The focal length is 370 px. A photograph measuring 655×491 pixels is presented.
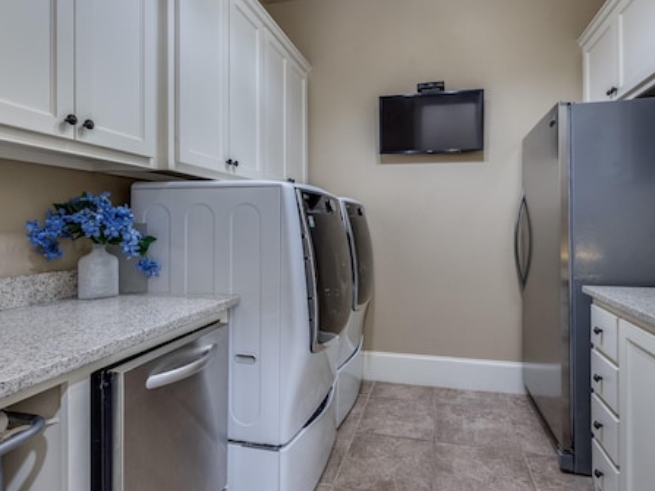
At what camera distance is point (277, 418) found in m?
1.47

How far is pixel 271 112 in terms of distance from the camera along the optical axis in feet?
7.76

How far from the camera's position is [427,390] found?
2.74m

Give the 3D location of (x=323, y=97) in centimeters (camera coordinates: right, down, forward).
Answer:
(-2, -121, 298)

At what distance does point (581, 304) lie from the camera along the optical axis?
5.56 ft

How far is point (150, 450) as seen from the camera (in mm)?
1076

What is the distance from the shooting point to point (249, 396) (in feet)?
4.90

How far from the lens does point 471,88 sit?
8.68 feet

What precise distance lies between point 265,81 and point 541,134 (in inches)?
64.9

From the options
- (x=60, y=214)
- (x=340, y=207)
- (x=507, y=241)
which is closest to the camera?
(x=60, y=214)

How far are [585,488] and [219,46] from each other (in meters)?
2.69

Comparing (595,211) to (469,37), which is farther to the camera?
(469,37)

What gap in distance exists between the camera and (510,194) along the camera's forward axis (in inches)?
103

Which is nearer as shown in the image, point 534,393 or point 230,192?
point 230,192

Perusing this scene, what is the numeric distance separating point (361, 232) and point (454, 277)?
85 centimetres

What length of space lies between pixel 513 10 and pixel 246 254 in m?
2.62

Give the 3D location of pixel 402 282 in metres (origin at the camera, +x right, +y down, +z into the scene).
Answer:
(0.59, 0.28, 2.88)

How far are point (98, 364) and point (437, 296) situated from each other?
2309mm

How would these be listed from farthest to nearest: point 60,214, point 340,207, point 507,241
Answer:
point 507,241, point 340,207, point 60,214

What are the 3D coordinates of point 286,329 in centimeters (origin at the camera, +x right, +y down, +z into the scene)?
(-15, 31, 144)

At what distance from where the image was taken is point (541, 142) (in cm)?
198

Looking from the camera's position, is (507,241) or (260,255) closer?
(260,255)

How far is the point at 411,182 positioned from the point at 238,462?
2101 millimetres
